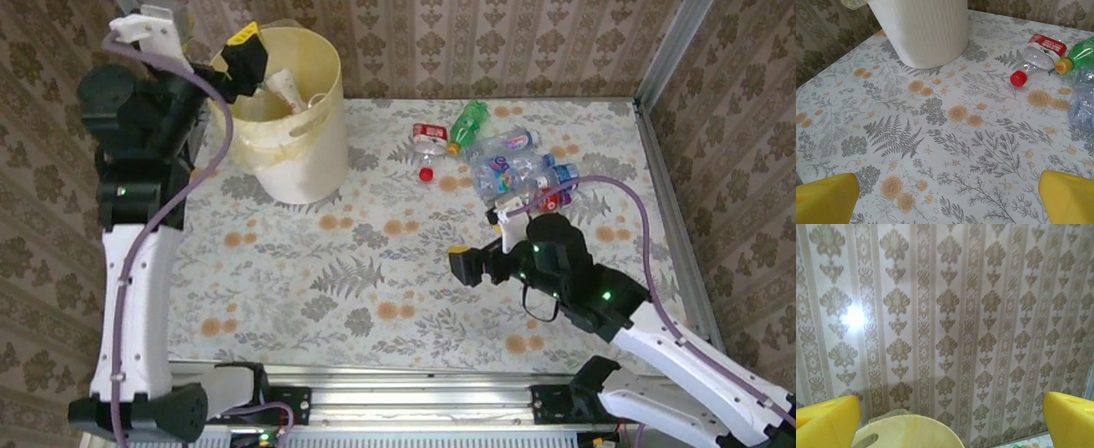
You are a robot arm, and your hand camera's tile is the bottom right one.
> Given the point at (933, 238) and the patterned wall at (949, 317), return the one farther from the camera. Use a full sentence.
Comparing the point at (933, 238) with the patterned wall at (949, 317), the object at greater depth is the patterned wall at (949, 317).
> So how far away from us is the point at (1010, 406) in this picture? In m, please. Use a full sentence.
In camera coordinates, the point at (1010, 406) has a depth of 0.71 m.
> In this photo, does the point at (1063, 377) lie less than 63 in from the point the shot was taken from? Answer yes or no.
Yes.
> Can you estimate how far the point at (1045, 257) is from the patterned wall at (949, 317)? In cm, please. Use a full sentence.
The distance from the patterned wall at (949, 317) to the point at (1045, 257) is 37 cm.
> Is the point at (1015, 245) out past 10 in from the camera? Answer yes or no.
Yes.
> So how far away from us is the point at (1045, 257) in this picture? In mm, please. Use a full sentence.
From where the picture was taken, the point at (1045, 257) is about 578 mm away.
